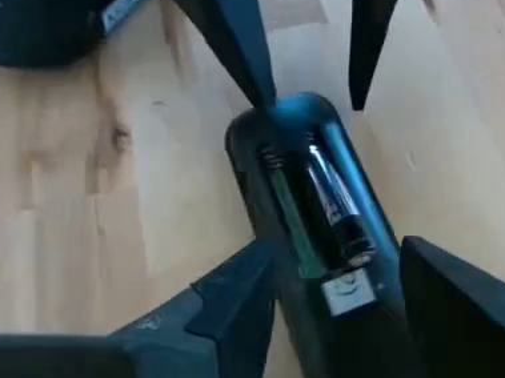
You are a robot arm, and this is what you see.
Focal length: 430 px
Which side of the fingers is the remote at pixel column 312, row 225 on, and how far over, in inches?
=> Left: 0.3 inches.
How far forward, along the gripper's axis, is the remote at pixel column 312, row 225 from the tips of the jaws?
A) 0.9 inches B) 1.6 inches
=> A
